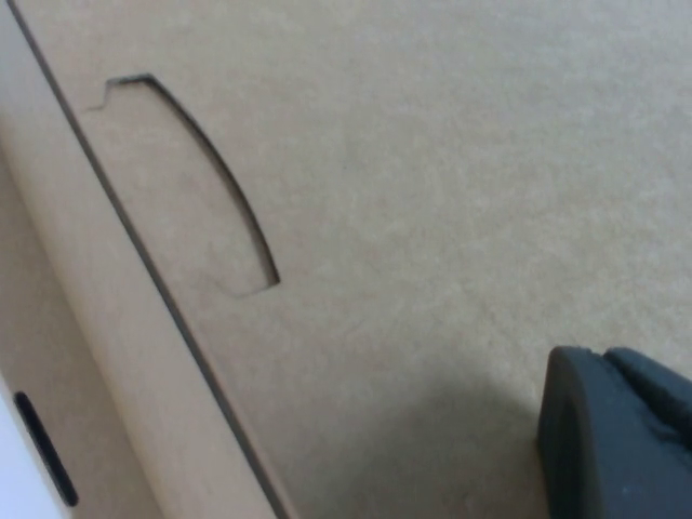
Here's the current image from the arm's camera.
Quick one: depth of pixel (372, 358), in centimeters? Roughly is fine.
12 cm

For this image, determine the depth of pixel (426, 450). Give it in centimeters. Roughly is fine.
11 cm

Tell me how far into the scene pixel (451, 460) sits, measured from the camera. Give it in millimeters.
108 mm

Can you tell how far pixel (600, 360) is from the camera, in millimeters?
111 mm

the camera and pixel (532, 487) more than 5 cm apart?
yes

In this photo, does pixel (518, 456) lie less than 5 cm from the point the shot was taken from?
no

